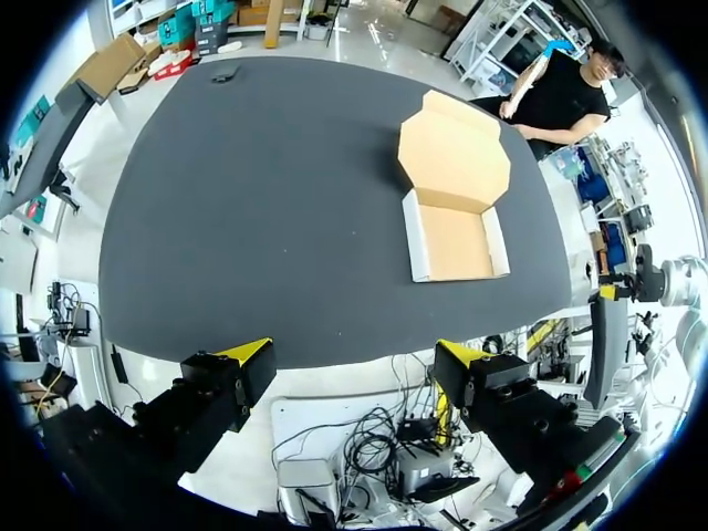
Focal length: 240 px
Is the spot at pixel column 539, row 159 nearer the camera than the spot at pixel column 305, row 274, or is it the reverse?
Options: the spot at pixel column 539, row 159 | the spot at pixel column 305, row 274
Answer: the spot at pixel column 305, row 274
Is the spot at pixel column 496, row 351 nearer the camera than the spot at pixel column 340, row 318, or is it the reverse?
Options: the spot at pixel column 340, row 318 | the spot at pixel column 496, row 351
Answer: the spot at pixel column 340, row 318
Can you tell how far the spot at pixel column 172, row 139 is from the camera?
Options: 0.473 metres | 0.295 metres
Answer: 0.295 metres
